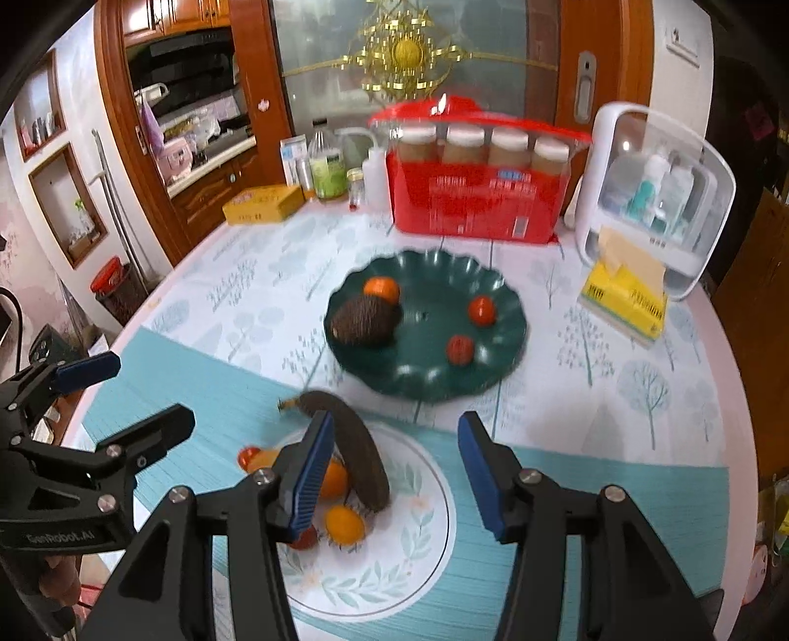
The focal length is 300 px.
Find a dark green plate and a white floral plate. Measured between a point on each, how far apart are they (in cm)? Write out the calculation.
Dark green plate: at (492, 365), depth ≈ 31.1 cm
White floral plate: at (395, 567), depth ≈ 20.6 cm
Offset in the image plane ≈ 19.9 cm
Depth offset = 31.1 - 20.6 = 10.5 cm
Distance = √(offset in the image plane² + depth offset²) = √(19.9² + 10.5²) = 22.5 cm
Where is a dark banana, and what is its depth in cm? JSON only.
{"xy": [355, 454], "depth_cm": 24.8}
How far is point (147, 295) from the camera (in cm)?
116.1
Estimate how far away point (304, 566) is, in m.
0.21
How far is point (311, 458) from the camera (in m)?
0.09
